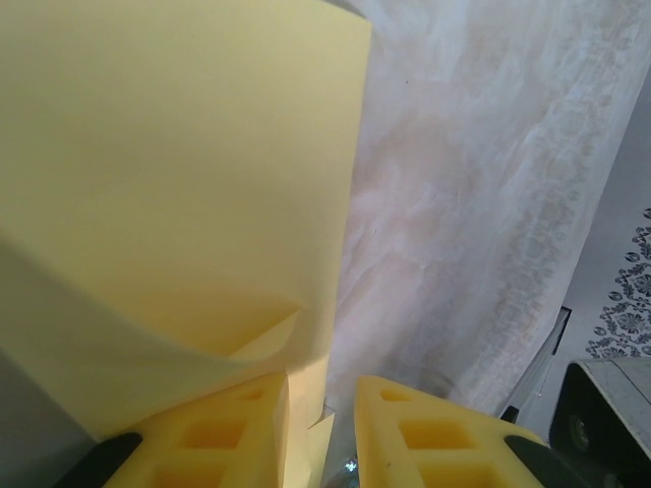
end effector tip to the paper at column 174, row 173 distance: 6 cm.
